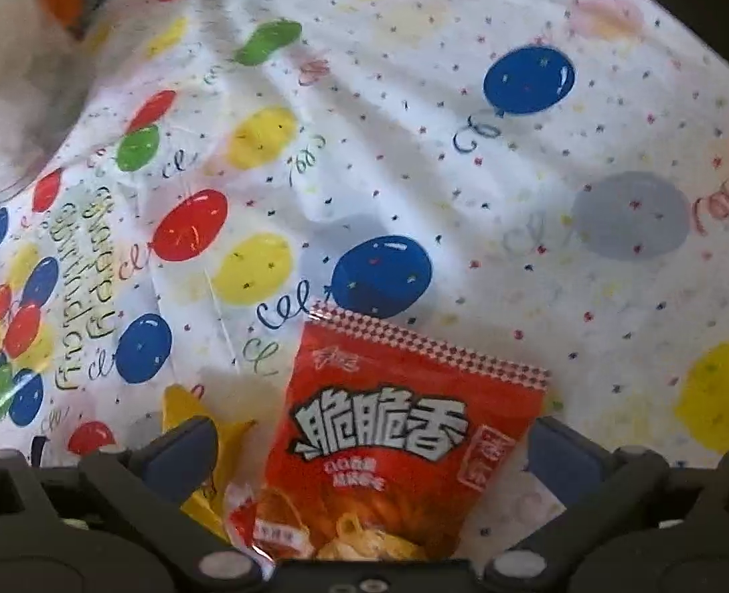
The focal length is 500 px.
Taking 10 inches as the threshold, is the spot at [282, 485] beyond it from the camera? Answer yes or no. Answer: no
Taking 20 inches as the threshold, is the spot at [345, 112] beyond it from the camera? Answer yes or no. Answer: no
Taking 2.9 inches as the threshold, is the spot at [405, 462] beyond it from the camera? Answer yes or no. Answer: yes
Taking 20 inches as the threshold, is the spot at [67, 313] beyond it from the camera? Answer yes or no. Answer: no
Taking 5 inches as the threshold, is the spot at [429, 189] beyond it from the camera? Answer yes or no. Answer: yes
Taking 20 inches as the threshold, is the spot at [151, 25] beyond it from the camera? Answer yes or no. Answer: no
